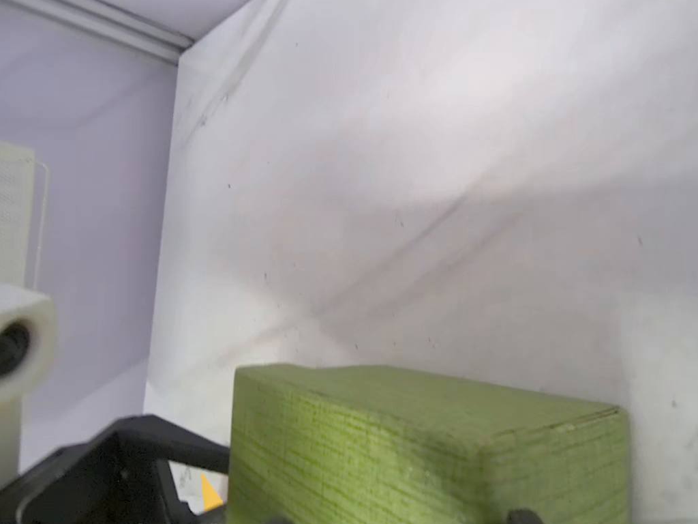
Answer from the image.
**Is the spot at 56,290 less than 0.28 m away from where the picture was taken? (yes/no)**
no

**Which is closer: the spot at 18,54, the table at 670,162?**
the table at 670,162

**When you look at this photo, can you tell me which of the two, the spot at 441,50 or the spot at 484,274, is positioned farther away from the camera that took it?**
the spot at 441,50

